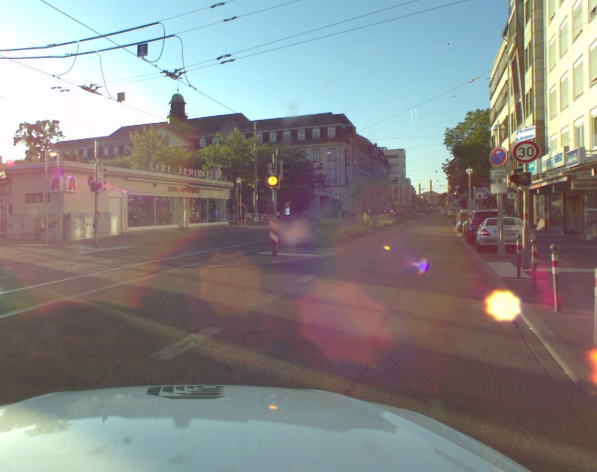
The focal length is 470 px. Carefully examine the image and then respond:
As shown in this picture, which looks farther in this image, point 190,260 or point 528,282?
point 190,260

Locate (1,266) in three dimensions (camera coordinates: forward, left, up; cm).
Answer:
(1075, 761, -84)

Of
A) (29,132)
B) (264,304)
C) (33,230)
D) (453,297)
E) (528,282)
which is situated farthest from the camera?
(29,132)

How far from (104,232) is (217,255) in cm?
1328

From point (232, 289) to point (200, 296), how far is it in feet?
2.93

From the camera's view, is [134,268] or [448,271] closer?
[134,268]

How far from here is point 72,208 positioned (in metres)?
22.5

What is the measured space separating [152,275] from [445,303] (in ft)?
18.2

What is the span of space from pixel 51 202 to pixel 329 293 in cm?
1903

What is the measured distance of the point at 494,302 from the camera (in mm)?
8597

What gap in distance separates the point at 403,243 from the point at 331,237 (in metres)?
3.76

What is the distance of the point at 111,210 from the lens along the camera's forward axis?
85.1 ft

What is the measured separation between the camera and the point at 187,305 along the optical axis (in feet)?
22.8

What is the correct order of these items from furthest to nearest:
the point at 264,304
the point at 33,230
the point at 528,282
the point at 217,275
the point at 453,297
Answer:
the point at 33,230 → the point at 528,282 → the point at 217,275 → the point at 453,297 → the point at 264,304

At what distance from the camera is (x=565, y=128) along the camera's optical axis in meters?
31.8

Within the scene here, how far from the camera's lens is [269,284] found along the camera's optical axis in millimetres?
9441

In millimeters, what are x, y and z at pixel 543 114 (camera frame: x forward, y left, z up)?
(35753, -15417, 8047)

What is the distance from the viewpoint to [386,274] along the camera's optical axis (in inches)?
454

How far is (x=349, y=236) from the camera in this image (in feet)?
76.4

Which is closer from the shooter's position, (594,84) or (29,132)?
(594,84)

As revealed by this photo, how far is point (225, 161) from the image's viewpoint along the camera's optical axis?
171ft

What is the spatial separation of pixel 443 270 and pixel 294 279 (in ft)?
14.1

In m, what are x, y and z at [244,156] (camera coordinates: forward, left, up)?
(49.63, 5.97, 8.27)
